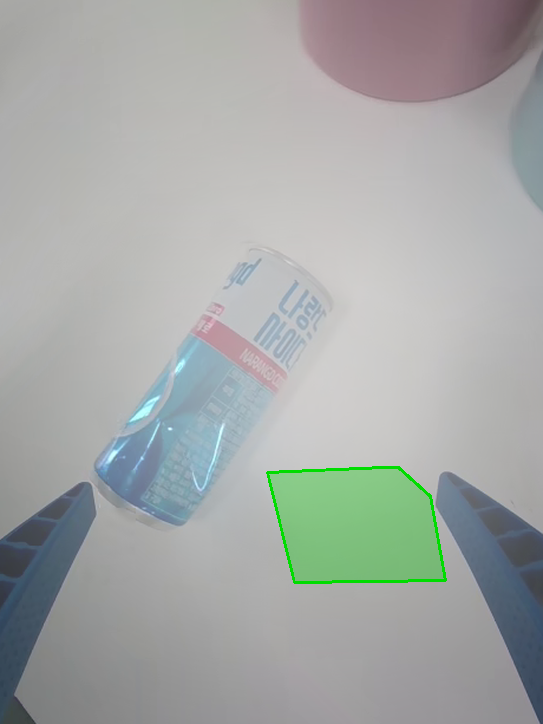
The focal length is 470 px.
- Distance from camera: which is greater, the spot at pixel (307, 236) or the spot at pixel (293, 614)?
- The spot at pixel (307, 236).
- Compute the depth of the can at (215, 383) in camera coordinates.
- Around 20.3 cm.
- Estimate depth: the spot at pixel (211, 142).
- Around 29.2 cm.
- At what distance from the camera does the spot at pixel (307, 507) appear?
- Around 23.4 cm.
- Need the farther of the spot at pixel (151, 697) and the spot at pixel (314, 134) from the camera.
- The spot at pixel (314, 134).
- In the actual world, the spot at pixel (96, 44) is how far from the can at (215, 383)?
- Around 28.4 cm.
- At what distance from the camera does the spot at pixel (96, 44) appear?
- Around 32.4 cm.
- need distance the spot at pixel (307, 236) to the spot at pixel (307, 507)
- Around 14.9 cm.
